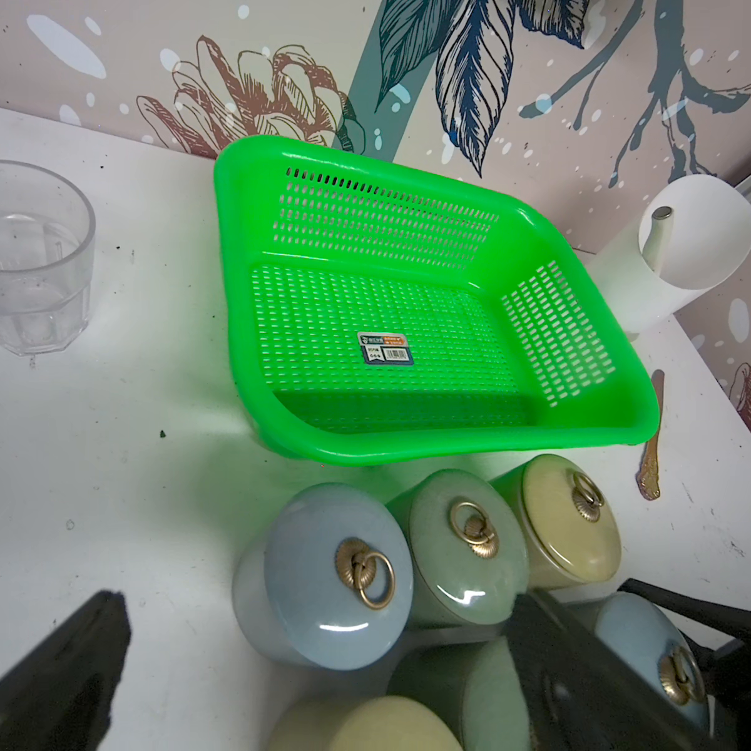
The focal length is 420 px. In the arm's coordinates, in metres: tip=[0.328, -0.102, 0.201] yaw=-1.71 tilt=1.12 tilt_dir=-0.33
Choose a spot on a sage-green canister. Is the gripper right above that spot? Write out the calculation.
Sage-green canister: pixel (456, 520)
Where the gripper would land: (200, 653)
Offset right in the picture ≈ 0.116 m
Offset up in the picture ≈ 0.057 m
Picture right, in the arm's axes = (cos(yaw), sin(yaw)) = (cos(-1.71), sin(-1.71)) = (-0.139, -0.990)
Picture up, in the arm's axes = (-sin(yaw), cos(yaw)) = (0.990, -0.139)
Move = offset right × picture right + offset up × picture up = 0.116 × (-0.139, -0.990) + 0.057 × (0.990, -0.139) = (0.040, -0.123) m
New position = tip + move = (0.328, -0.102) + (0.040, -0.123) = (0.368, -0.225) m
Distance to move = √(0.040² + (-0.123)²) = 0.129 m
Lined up (within 0.02 m)? 0.129 ≥ 0.02, so no
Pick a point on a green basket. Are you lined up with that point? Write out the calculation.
Green basket: pixel (360, 246)
Where the gripper would land: (200, 653)
Offset right in the picture ≈ 0.098 m
Offset up in the picture ≈ 0.323 m
Picture right, in the arm's axes = (cos(yaw), sin(yaw)) = (cos(-1.71), sin(-1.71)) = (-0.139, -0.990)
Picture up, in the arm's axes = (-sin(yaw), cos(yaw)) = (0.990, -0.139)
Move = offset right × picture right + offset up × picture up = 0.098 × (-0.139, -0.990) + 0.323 × (0.990, -0.139) = (0.306, -0.142) m
New position = tip + move = (0.328, -0.102) + (0.306, -0.142) = (0.634, -0.244) m
Distance to move = √(0.306² + (-0.142)²) = 0.337 m
Lined up (within 0.02 m)? 0.337 ≥ 0.02, so no
